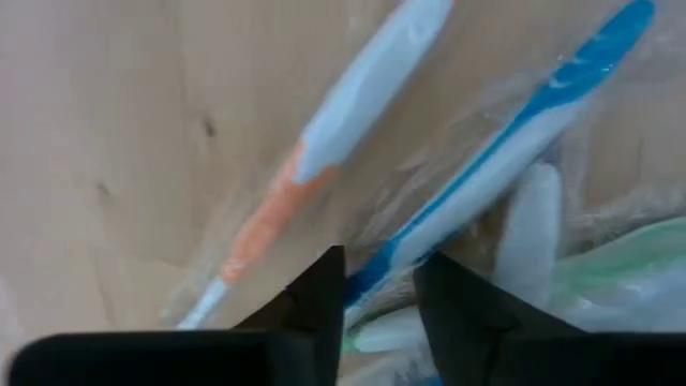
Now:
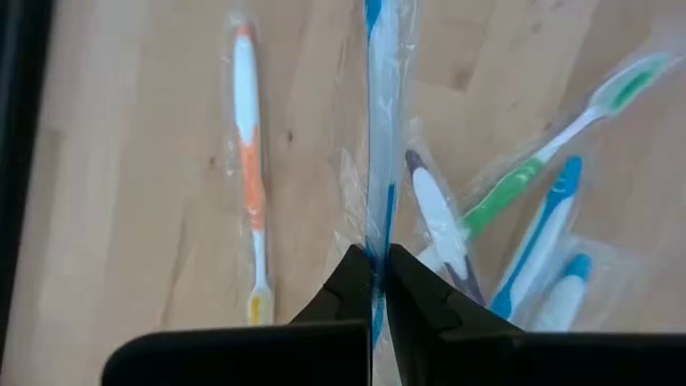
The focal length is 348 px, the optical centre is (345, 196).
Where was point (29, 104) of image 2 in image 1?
out of view
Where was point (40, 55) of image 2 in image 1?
out of view
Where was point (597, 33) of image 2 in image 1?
out of view
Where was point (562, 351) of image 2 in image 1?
on the gripper
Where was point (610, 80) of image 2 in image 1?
out of view
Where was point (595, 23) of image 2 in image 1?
out of view
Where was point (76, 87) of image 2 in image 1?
out of view
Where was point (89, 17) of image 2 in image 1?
out of view
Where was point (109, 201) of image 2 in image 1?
out of view
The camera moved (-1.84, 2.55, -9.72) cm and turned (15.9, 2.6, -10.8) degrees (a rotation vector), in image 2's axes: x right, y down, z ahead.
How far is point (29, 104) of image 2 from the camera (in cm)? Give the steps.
Match in image 1: out of view, so can't triangulate
Estimated depth ≈ 21.6 cm
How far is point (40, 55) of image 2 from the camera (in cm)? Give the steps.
Match in image 1: out of view, so can't triangulate
Estimated depth ≈ 21.2 cm
